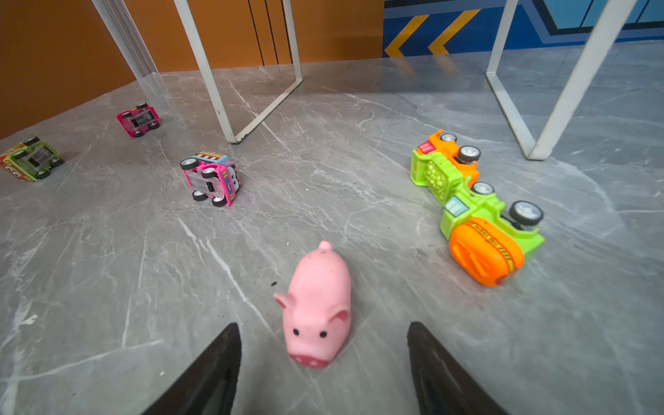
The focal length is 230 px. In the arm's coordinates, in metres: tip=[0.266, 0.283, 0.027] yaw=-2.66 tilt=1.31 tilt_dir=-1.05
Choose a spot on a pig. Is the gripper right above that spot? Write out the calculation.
Pig: at (318, 305)
Going straight down, the gripper lands at: (321, 333)
Gap right in the image ≈ 0.000 m
Gap up in the image ≈ 0.008 m
Image right, in the arm's axes = (cos(yaw), sin(yaw)) = (cos(-2.66), sin(-2.66)) = (-0.886, -0.463)
Image up, in the arm's axes = (-sin(yaw), cos(yaw)) = (0.463, -0.886)
Move = gap right · image right + gap up · image up = 0.000 · (-0.886, -0.463) + 0.008 · (0.463, -0.886) = (0.004, -0.007) m
New position = tip + move = (0.266, 0.283) + (0.004, -0.007) = (0.270, 0.276) m
Distance to move = √(0.004² + (-0.007)²) = 0.008 m
Lined up (within 0.02 m)? 0.008 < 0.02, so yes
